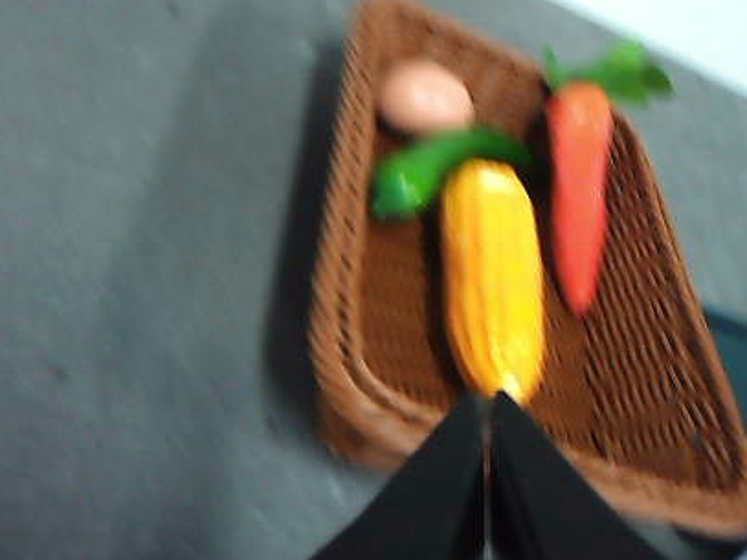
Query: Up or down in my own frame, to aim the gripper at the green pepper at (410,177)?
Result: Down.
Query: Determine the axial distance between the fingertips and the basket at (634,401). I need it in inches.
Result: 9.2 in.
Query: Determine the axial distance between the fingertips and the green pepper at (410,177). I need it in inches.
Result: 10.8 in.
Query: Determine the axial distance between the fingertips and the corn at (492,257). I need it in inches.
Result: 9.1 in.
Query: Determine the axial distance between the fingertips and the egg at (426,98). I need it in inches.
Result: 13.5 in.
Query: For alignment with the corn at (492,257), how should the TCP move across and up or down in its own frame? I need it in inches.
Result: Right 0.1 in; down 3.0 in.
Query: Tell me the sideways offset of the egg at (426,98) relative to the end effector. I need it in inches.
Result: Left 1.3 in.
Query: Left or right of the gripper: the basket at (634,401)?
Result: Right.
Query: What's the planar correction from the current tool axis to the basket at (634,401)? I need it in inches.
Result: Right 2.7 in; down 5.9 in.
